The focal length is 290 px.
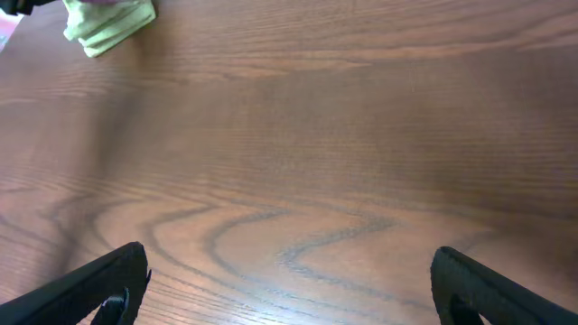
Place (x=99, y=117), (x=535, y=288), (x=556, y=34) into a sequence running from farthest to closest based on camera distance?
(x=99, y=117), (x=556, y=34), (x=535, y=288)

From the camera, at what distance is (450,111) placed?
0.28 metres

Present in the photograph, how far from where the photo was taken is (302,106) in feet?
1.15

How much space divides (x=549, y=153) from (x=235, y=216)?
298mm

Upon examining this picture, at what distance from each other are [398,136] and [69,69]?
65.1 centimetres

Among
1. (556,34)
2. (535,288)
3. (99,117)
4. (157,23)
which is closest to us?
(535,288)

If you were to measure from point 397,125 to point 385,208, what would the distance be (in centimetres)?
8.7

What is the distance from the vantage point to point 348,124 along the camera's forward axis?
0.32 m

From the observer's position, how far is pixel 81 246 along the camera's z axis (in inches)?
15.69

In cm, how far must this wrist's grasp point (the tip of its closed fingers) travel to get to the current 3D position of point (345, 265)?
19.2

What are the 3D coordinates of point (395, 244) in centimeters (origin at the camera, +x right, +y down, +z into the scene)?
(9.7, 7.4, 26.0)

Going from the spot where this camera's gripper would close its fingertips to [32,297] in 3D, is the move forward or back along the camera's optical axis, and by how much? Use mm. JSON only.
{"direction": "back", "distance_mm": 36}

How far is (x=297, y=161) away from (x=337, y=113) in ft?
0.23

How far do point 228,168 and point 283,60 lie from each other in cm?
16.0

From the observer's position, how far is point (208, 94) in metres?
0.42

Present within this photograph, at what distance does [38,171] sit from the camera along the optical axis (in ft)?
1.65

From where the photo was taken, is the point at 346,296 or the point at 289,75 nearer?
the point at 346,296

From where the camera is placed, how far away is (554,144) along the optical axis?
0.800 feet

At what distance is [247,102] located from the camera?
0.39 metres

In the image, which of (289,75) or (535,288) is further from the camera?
(289,75)

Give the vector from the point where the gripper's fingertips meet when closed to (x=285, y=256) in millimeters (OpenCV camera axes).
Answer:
(0, 60, 197)

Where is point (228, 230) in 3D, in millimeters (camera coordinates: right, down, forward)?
(-64, 77, 325)

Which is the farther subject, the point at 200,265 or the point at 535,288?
the point at 200,265

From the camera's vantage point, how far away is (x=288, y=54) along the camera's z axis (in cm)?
39.0

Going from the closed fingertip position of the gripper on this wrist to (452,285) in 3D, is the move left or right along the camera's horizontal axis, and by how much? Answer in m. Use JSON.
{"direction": "right", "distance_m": 0.048}

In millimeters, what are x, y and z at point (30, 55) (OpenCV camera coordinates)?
(-606, -250, 687)

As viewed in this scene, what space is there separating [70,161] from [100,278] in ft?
1.67
